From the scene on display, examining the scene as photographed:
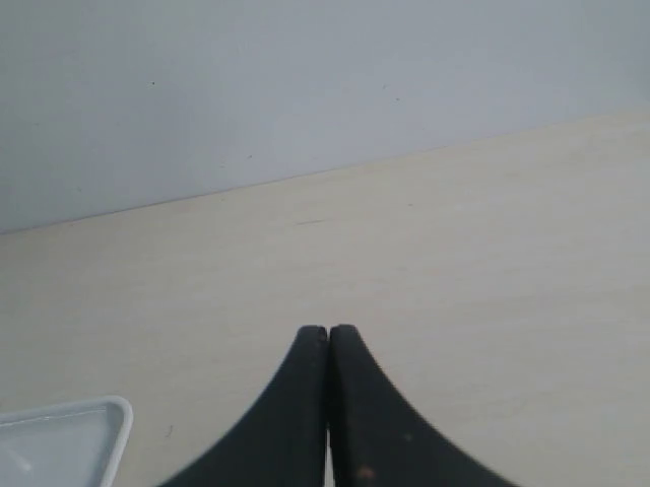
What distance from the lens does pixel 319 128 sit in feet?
2.17

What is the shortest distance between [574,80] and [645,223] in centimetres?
25.9

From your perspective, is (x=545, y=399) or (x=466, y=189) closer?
(x=545, y=399)

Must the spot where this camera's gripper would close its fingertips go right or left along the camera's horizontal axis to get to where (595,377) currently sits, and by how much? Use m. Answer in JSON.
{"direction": "right", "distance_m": 0.175}

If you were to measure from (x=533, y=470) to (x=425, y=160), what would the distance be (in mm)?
426

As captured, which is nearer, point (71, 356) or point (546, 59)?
point (71, 356)

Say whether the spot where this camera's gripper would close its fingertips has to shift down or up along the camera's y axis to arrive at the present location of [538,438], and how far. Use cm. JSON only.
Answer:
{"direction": "down", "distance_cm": 9.5}

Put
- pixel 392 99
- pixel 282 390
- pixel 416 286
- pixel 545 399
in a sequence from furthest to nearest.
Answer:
1. pixel 392 99
2. pixel 416 286
3. pixel 545 399
4. pixel 282 390

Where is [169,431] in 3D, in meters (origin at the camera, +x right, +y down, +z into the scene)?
(-0.110, 0.149, 0.359)

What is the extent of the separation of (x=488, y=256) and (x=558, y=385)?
148mm

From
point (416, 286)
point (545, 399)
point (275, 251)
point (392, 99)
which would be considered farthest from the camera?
point (392, 99)

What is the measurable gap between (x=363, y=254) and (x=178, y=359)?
0.20 m

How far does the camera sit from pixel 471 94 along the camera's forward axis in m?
0.64

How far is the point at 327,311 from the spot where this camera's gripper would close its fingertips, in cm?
31.6

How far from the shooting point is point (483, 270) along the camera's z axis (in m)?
0.44

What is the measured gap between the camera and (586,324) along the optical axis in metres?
0.37

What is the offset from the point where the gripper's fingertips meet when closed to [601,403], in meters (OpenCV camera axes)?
(0.171, 0.079, 0.193)

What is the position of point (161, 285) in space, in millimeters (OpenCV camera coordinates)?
(-169, 66, 524)

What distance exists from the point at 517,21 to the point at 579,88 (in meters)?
0.13

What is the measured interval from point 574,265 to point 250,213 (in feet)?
1.19

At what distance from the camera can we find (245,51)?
605mm

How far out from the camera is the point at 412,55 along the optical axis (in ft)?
2.02

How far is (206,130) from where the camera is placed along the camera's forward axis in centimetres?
65.8

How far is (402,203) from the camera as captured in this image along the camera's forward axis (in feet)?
1.86

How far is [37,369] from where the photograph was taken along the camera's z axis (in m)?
0.44

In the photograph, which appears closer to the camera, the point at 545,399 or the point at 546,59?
the point at 545,399

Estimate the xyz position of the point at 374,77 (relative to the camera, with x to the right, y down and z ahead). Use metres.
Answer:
(0.063, -0.181, 0.627)
